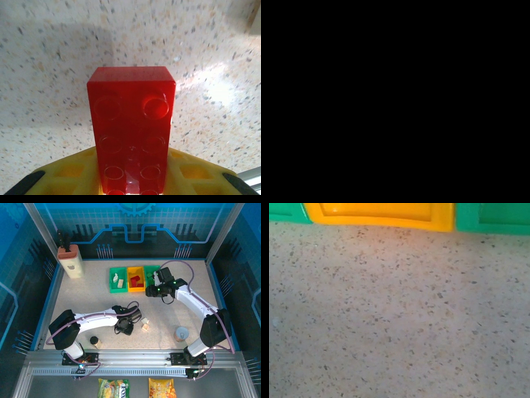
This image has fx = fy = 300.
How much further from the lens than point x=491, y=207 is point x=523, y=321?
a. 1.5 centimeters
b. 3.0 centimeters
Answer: b
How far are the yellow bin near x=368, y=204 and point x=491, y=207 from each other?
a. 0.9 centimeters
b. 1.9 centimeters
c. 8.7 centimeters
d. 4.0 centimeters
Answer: c
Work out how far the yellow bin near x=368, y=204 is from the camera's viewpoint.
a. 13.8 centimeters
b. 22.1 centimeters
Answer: b
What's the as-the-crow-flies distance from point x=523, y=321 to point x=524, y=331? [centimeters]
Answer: 0.8 centimeters
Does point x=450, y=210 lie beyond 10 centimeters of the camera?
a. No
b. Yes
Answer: b
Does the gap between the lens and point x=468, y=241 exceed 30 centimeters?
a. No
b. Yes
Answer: a
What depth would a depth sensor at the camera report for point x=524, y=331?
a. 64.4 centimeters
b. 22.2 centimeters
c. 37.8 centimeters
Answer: b
